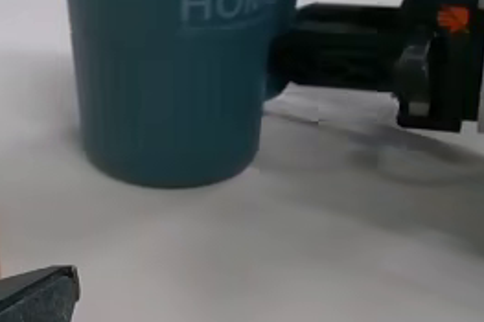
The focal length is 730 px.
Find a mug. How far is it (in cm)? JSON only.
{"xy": [168, 35], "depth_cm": 24.3}
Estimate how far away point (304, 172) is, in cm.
30.5
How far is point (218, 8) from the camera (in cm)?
24.3
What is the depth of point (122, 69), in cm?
25.2
